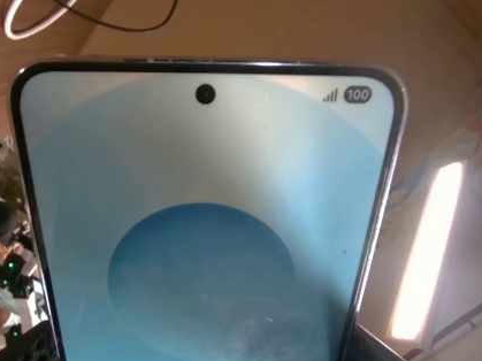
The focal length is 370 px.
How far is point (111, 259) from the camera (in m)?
0.082
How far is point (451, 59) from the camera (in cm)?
79.2
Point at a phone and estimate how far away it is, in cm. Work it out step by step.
Location: (207, 166)
Endpoints: (36, 236), (375, 236)
Span in pixels = 375 - 36 = 339 px
Actual span ~ 7.2 cm
Distance = focal length * actual span / span in pixels = 370 * 7.2 / 339 = 7.9 cm
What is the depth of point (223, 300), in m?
0.085
